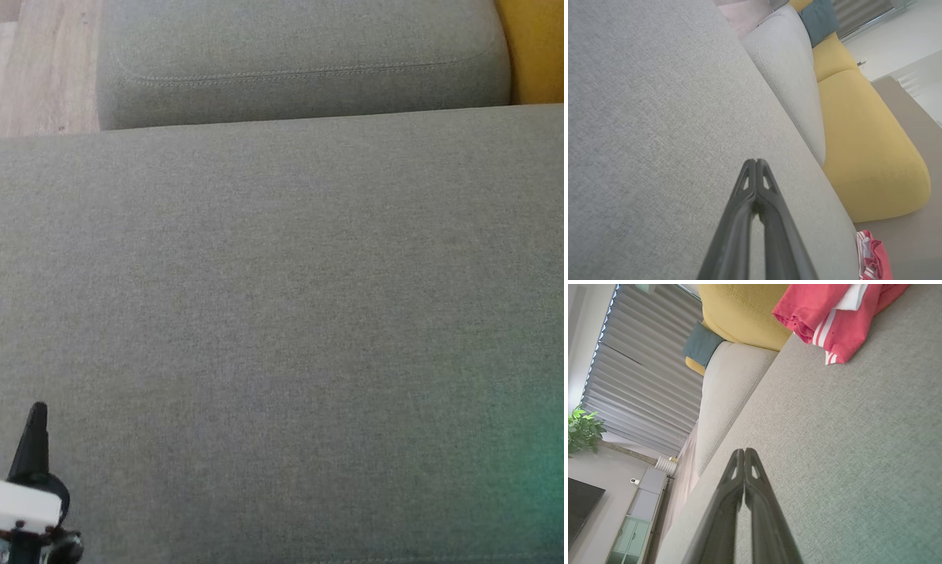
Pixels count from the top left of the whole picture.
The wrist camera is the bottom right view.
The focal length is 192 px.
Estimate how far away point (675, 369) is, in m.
3.531
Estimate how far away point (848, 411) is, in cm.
17.3
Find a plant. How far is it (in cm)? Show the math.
Position in the image: (577, 431)
Endpoints: (570, 413), (588, 451)
Size in pixels = sqrt((588 - 570)^2 + (451 - 413)^2) = 42 px
Physical size: about 63.4 cm
Depth = focal length * physical size / size in pixels = 192 * 63.4 / 42 = 289.8 cm
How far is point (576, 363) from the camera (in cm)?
305.0
